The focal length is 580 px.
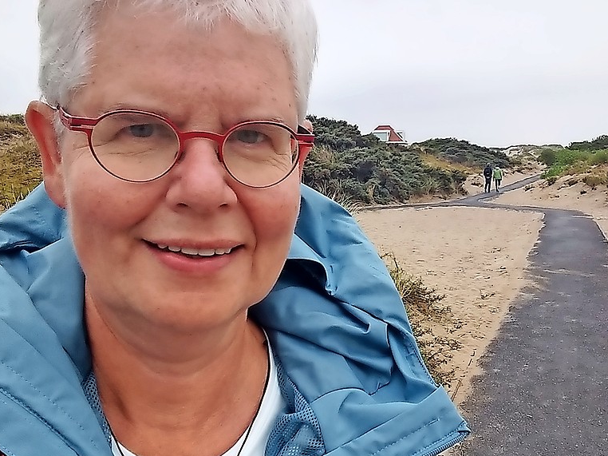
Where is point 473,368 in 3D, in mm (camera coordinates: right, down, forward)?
(1722, 1425, 5766)

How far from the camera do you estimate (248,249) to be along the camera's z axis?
46.3 inches

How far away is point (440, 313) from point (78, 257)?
6.82 m

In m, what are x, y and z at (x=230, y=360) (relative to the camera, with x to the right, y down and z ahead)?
(-0.17, 0.31, 1.36)

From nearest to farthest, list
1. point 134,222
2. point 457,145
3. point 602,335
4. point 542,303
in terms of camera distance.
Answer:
point 134,222, point 602,335, point 542,303, point 457,145

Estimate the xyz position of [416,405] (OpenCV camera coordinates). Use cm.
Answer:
(25, 40, 128)

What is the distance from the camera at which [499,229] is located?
1554 centimetres

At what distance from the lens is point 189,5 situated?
41.7 inches

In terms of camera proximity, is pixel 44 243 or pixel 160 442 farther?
pixel 44 243

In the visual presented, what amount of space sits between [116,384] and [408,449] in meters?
0.64

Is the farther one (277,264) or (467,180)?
(467,180)

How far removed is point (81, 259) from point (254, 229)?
325 mm

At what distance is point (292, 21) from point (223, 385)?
81cm

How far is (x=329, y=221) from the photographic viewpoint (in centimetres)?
170

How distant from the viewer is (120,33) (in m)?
1.07

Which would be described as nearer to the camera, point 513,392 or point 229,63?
point 229,63

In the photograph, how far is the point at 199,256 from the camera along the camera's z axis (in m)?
1.11

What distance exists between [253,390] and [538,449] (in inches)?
143

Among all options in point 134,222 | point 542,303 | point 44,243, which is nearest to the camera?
point 134,222

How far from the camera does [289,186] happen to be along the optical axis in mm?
1191

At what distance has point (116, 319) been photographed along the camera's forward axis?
3.86 feet

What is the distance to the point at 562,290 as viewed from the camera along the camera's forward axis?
849 cm

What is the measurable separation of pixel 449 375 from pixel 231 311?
4915mm
